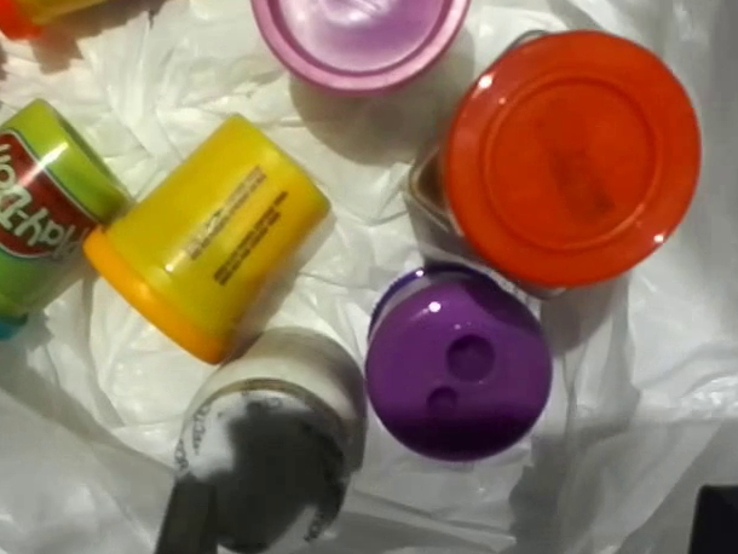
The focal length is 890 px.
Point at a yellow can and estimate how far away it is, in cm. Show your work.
Location: (220, 229)
Endpoints: (141, 315), (284, 153)
Apparent size = sqrt((284 - 141)^2 + (315 - 153)^2) = 216 px
Physical size: about 5.6 cm
Depth = focal length * physical size / apparent size = 890 * 5.6 / 216 = 23.1 cm
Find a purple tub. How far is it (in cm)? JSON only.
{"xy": [457, 370], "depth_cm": 21.7}
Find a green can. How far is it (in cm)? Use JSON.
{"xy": [6, 214], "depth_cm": 23.7}
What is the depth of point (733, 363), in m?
0.225
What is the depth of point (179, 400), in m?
0.284
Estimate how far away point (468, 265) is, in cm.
26.5
